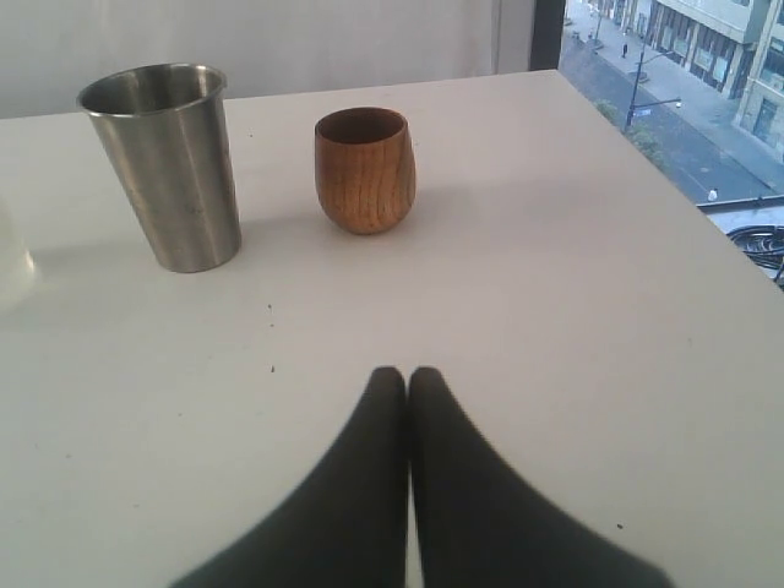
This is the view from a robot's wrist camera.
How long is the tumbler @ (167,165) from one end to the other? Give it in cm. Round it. 14 cm
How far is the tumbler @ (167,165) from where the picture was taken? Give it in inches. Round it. 15 in
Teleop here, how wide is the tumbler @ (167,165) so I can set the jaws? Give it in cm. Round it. 7 cm
